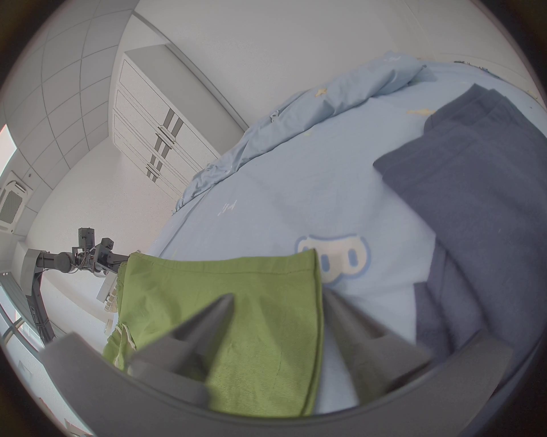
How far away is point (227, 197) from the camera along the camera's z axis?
1.073 feet

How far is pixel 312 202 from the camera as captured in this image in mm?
136

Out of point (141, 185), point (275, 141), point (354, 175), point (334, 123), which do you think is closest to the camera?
point (354, 175)

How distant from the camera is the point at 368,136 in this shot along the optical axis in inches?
5.83

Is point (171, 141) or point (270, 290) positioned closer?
point (270, 290)

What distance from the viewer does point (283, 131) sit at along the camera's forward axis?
361 mm

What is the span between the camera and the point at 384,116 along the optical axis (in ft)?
0.509

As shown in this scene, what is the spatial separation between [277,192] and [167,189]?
236.2 cm

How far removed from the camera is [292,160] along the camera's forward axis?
0.241 meters

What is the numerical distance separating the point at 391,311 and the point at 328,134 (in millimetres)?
264

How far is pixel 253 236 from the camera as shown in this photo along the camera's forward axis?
0.524ft

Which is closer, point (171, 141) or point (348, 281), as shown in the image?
point (348, 281)

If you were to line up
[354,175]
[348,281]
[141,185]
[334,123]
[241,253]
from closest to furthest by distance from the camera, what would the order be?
[348,281] < [354,175] < [241,253] < [334,123] < [141,185]

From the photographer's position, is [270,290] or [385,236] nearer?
[385,236]

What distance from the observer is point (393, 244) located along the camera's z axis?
6.8cm

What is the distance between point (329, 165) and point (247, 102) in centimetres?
152.2

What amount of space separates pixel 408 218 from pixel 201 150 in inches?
57.77

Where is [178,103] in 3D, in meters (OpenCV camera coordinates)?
(-0.780, -0.953, 0.898)

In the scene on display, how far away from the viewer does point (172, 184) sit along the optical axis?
1.754m

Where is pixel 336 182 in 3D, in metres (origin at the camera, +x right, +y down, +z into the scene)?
(0.061, -0.035, 0.133)

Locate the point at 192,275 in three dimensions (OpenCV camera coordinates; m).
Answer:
(-0.105, 0.074, 0.172)

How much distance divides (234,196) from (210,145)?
43.62 inches

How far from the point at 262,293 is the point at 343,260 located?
6.0cm
